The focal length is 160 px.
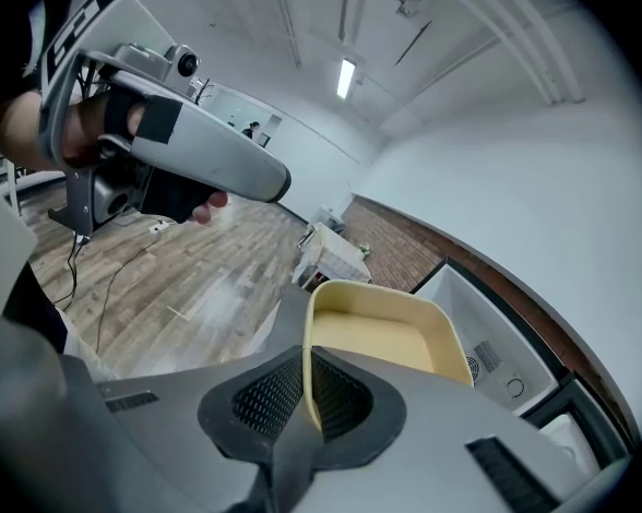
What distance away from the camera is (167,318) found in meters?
0.810

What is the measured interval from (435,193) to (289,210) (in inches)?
139.99

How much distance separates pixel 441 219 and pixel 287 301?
115.8 centimetres

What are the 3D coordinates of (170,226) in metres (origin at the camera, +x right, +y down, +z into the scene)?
(-1.602, -0.339, 1.375)

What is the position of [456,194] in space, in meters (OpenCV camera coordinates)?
(0.992, -0.455, 0.984)

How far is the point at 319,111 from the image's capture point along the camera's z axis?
10.916ft

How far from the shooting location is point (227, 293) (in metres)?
1.315

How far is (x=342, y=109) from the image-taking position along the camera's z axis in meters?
3.296

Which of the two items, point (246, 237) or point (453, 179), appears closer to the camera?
point (453, 179)

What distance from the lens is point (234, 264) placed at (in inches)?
64.07

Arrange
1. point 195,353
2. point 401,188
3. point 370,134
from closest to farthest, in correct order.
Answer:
point 195,353, point 401,188, point 370,134

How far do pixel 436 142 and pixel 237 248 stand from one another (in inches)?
108.70

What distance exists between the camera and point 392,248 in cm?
156.8

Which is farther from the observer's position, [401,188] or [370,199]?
[370,199]

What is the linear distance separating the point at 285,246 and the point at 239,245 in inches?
34.18

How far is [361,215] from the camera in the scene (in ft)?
9.370

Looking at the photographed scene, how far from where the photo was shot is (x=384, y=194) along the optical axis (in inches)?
84.65

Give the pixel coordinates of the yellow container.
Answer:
(385, 336)
